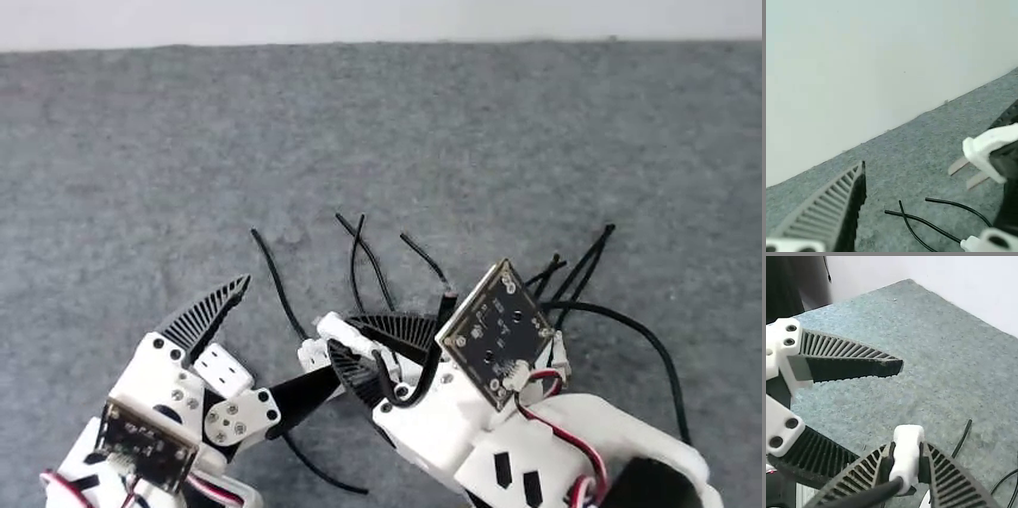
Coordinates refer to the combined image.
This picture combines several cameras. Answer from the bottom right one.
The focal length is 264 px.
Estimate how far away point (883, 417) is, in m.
0.425
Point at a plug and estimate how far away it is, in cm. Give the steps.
Position in the image: (907, 442)
Edge pixels: (894, 458), (919, 461)
Span in pixels = √((919 − 894)² + (461 − 458)²) = 25 px
Actual span ≈ 1.1 cm
Depth = focal length × actual span / span in pixels = 264 × 1.1 / 25 = 11.6 cm
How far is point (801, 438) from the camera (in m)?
0.117
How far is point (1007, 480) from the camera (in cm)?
35.9
